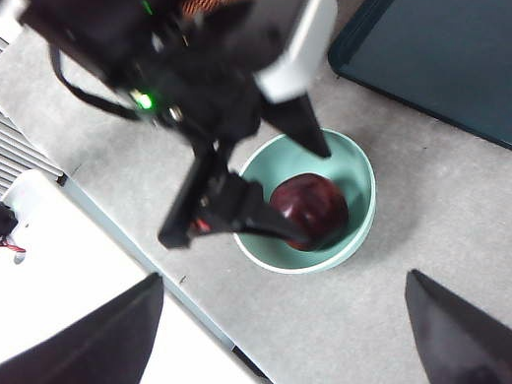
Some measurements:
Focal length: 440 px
left-right and up-down from the gripper axis to the dark tray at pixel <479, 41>: 17.0 cm right, 4.3 cm up
the plum at pixel <308, 199> L/R of the gripper: right
distance, fingertips to the bowl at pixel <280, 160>: 26.6 cm
